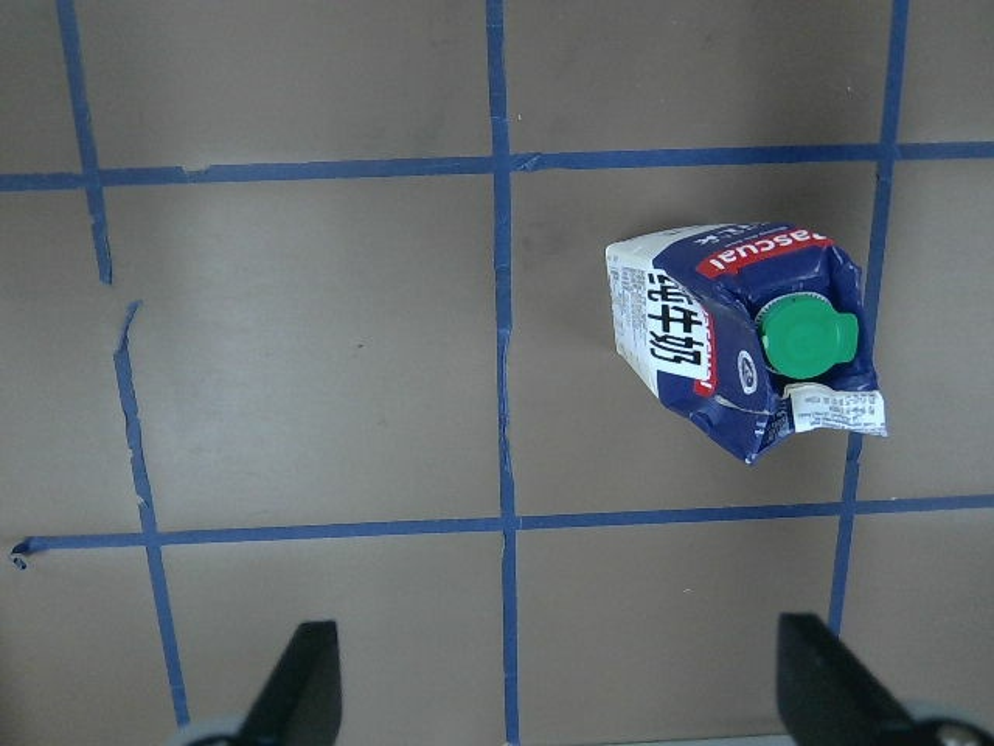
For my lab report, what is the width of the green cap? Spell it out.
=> Four centimetres.
